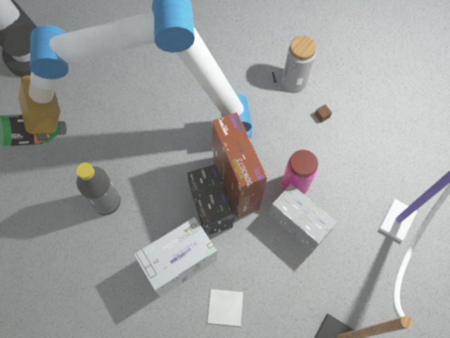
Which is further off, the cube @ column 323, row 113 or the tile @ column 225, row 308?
The cube
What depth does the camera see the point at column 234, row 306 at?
98.8 centimetres
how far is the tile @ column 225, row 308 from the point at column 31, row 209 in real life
48.4 centimetres
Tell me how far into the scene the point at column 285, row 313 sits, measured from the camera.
98.6 centimetres
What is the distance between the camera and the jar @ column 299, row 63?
107.6 centimetres
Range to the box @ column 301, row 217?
98.2 centimetres
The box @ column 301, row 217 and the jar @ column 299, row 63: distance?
35.0 centimetres
